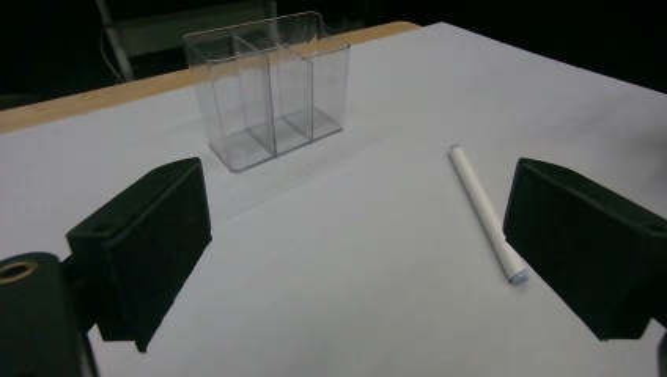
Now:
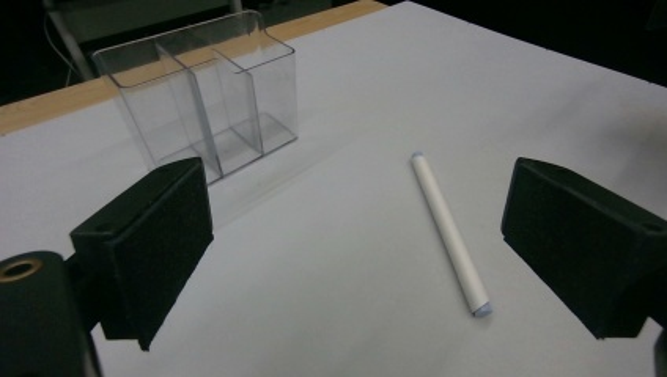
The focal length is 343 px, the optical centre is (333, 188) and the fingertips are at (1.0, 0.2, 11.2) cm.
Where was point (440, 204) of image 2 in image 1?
[477, 188]
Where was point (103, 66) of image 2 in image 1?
[191, 48]
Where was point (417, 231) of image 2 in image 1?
[455, 211]
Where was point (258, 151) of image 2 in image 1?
[308, 137]
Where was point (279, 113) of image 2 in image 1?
[327, 107]
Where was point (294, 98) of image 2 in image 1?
[344, 90]
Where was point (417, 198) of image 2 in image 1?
[455, 184]
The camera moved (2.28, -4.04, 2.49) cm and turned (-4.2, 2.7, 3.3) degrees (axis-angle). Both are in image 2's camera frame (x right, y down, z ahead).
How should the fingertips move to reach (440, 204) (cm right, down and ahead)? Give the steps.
Same point in image 1: (477, 188)
Lens distortion: small
Corrected for the turn = (477, 188) rotated by (4.2, -2.7, -3.3) degrees = (458, 155)
Disparity in y = 155 - 204 = -49 px
Pixels from centre = 155 - 188 = -33 px
Depth = (focal length · move down - pixels from centre · move ahead) / disparity = (343 · (-4.04) - (-33) · 2.49) / (-49) = (-1385.72 - (-82.17)) / (-49) = -1303.55 / (-49) = 26.6 cm
Right of the camera = (x - centre x) · depth / focal length = (440 - 333) · 26.6 / 343 = 8.3 cm
Down from the camera = (y - centre y) · depth / focal length = (204 - 188) · 26.6 / 343 = 1.2 cm
From the fingertips = (right, down, depth) - fingertips = (8.3, 1.2, 26.6) - (1.0, 0.2, 11.2) = (7.3, 1.0, 15.4) cm
If I closed now, would that point be between the fingertips? no
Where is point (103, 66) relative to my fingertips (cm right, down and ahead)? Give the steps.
Same point in image 1: (191, 48)
Lens distortion: small
Corrected for the turn = (191, 48) rotated by (4.2, -2.7, -3.3) degrees = (157, 24)
Disparity in x = 157 - 103 = 54 px
Pixels from centre = 157 - 333 = -176 px
Depth = (focal length · move right - pixels from centre · move ahead) / disparity = (343 · 2.28 - (-176) · 2.49) / 54 = (782.04 - (-438.24)) / 54 = 1220.28 / 54 = 22.6 cm
Right of the camera ≈ -15.4 cm
Down from the camera ≈ -8.2 cm
From the fingertips = (right, down, depth) - fingertips = (-15.4, -8.2, 22.6) - (1.0, 0.2, 11.2) = (-16.4, -8.4, 11.4) cm
If I closed now, would that point be between the fingertips? no
